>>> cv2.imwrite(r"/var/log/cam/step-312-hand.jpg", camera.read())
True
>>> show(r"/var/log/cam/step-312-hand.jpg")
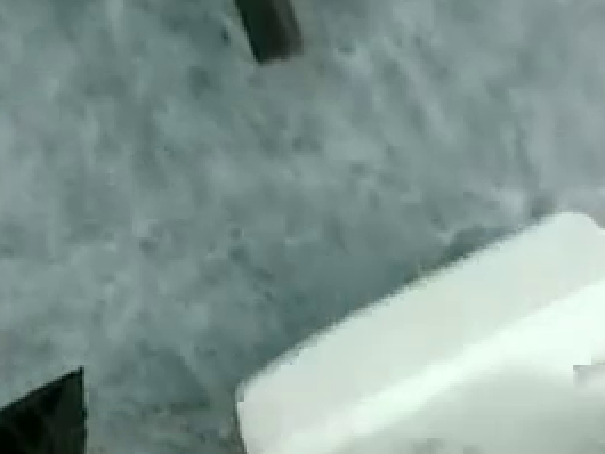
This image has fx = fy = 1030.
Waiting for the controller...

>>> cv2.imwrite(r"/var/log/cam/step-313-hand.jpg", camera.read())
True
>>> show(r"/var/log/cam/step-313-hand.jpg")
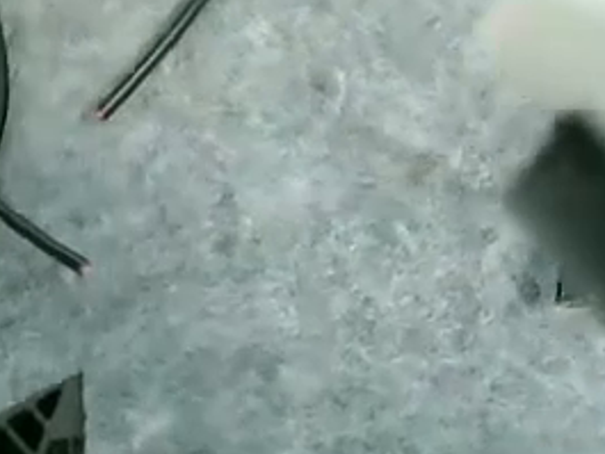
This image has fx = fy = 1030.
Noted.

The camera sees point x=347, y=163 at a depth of 0.228 m.
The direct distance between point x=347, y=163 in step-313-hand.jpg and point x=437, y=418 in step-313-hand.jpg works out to 0.057 m.
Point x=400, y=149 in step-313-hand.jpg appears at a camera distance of 0.228 m.
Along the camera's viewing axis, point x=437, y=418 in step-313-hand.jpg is 0.212 m out.
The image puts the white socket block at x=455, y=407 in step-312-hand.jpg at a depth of 0.114 m.
